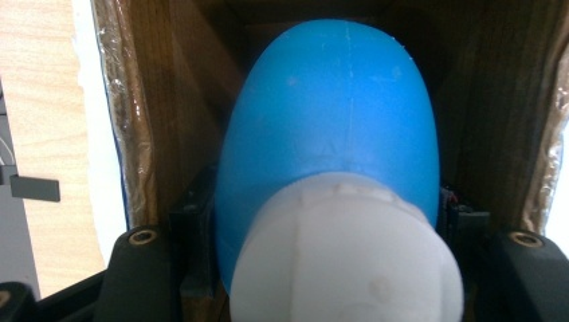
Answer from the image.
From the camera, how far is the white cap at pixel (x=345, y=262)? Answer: 5.0 centimetres or so.
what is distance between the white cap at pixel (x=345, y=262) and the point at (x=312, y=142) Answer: The distance is about 2.9 centimetres.
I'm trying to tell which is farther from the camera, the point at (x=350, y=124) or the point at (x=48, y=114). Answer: The point at (x=48, y=114) sits farther back.
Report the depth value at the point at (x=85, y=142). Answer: Looks like 25.6 centimetres.
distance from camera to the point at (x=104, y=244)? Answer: Somewhere near 26.7 centimetres.
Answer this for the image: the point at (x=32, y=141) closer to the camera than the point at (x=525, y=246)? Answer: No.
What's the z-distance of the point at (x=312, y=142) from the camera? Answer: Maybe 6.9 centimetres.
